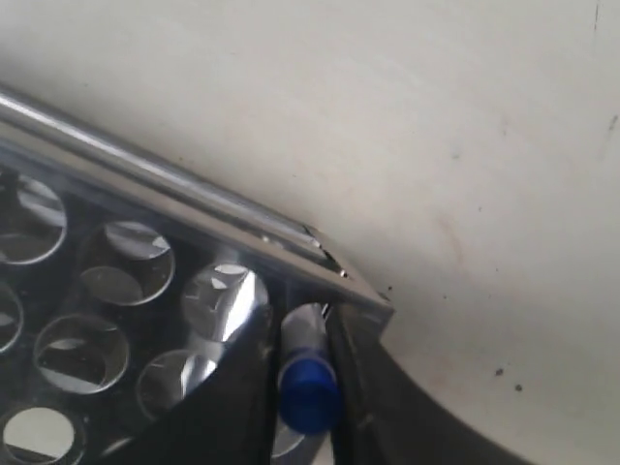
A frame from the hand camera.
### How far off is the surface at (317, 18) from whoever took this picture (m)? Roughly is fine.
0.20 m.

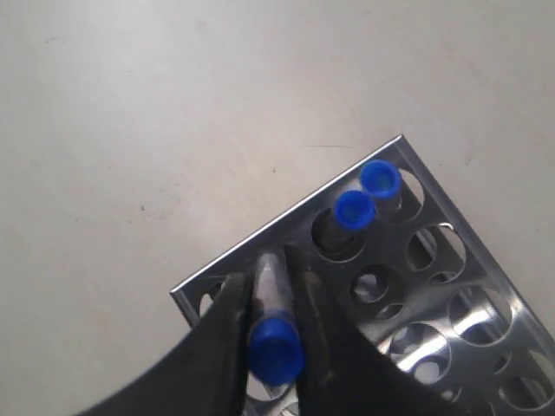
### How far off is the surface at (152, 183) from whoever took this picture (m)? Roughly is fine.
0.26 m.

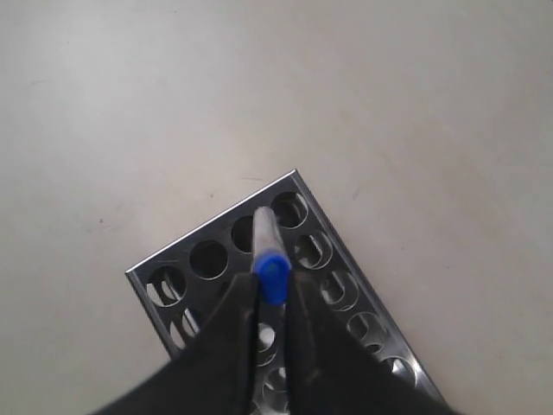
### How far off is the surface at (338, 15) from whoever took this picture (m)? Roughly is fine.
0.36 m.

